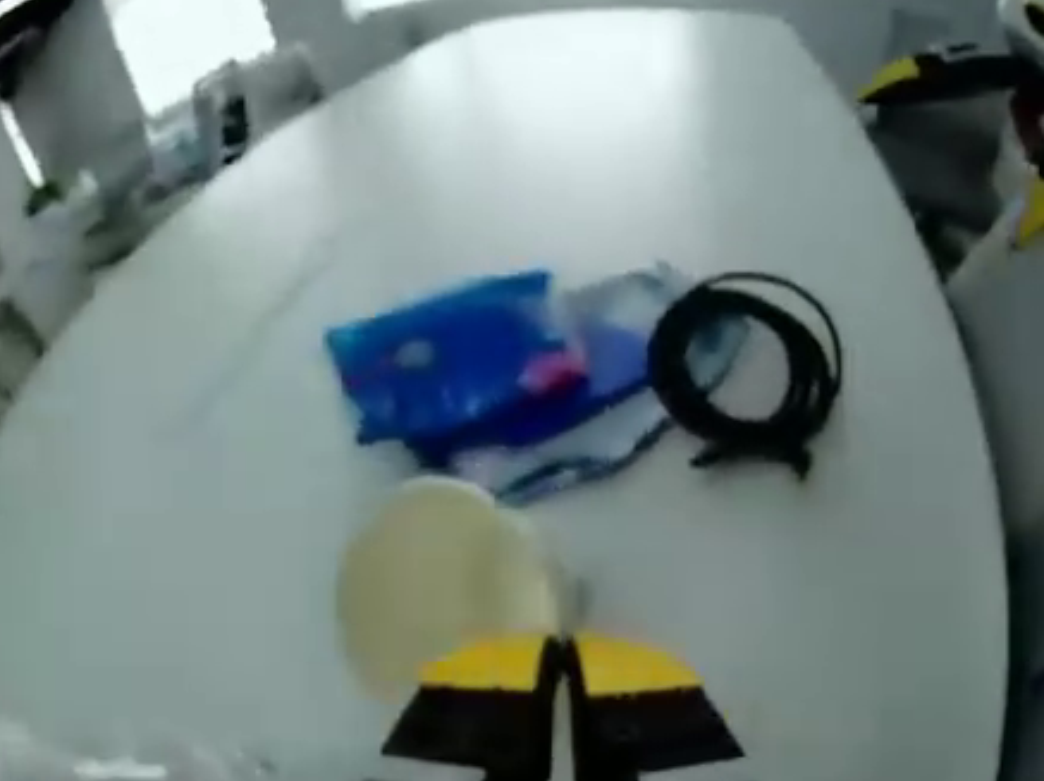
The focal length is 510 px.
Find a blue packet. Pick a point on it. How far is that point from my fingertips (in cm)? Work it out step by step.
Where the fingertips would meet: at (542, 618), depth: about 12.4 cm
Blue packet: at (433, 366), depth: about 26.6 cm
Forward = object depth - fingertip depth = 26.6 - 12.4 = 14.2 cm
Right of the fingertips: about -6.1 cm
Down from the fingertips: about -8.1 cm
Total distance = sqrt(forward^2 + right^2 + down^2) = sqrt(14.2^2 + (-6.1)^2 + (-8.1)^2) = 17.4 cm
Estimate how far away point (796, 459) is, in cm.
23.9
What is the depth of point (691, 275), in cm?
34.9
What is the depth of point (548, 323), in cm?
27.9
